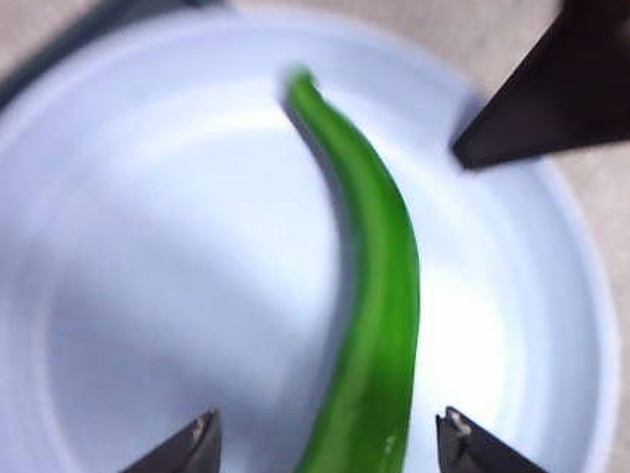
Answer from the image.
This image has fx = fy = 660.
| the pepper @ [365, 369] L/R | right |
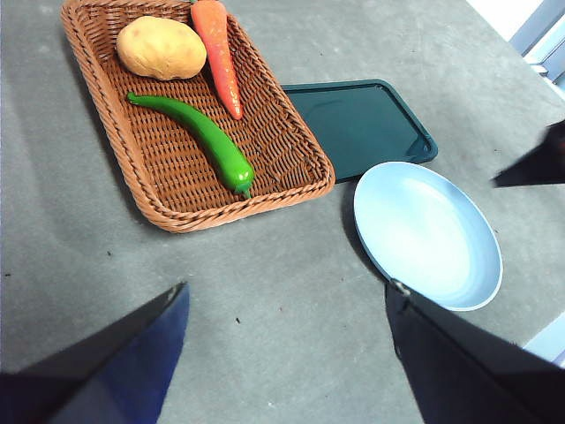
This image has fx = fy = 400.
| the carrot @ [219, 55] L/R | left |
